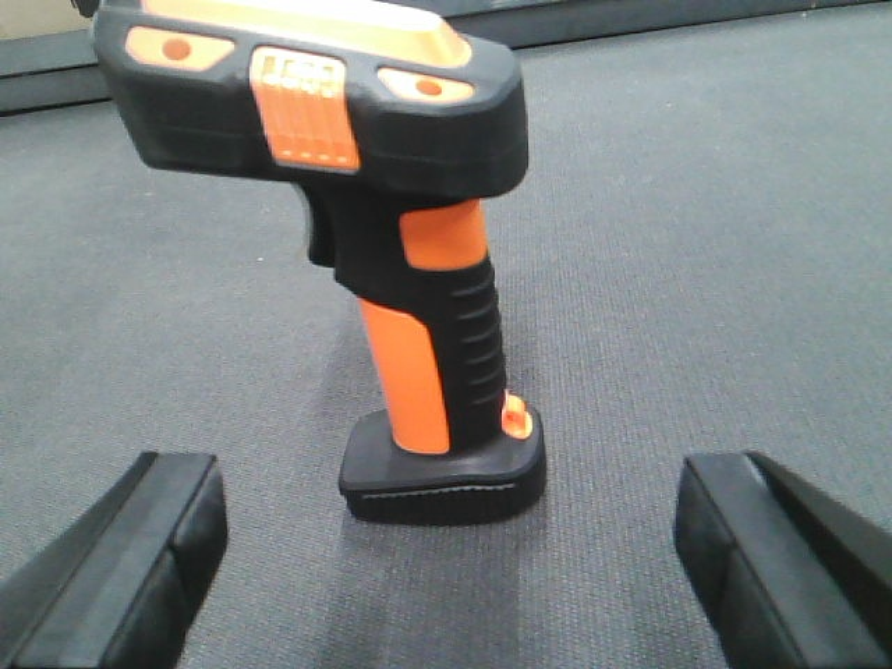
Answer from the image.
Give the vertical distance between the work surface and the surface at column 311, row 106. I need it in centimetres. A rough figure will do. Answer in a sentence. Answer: The surface at column 311, row 106 is 16 cm above the work surface.
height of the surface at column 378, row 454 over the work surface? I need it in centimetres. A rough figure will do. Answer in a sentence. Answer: Measured up from the work surface, the surface at column 378, row 454 is at 2 cm.
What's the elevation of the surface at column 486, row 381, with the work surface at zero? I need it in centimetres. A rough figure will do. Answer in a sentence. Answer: The surface at column 486, row 381 is 6 cm above the work surface.
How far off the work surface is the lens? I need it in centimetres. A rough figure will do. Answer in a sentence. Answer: The camera is 21 cm above the work surface.
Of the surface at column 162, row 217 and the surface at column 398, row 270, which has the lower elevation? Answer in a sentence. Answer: The one that's lower is the surface at column 162, row 217.
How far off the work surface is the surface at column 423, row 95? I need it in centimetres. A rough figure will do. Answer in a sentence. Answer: The surface at column 423, row 95 is 16 cm above the work surface.
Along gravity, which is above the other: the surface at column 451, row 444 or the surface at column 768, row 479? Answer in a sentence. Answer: Of the surface at column 451, row 444 and the surface at column 768, row 479, the surface at column 768, row 479 is higher.
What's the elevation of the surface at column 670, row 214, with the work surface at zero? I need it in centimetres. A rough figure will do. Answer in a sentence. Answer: Relative to the work surface, the height of the surface at column 670, row 214 is 0 cm.
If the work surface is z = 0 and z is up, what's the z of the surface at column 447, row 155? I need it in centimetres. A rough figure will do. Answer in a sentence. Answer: Measured up from the work surface, the surface at column 447, row 155 is at 15 cm.
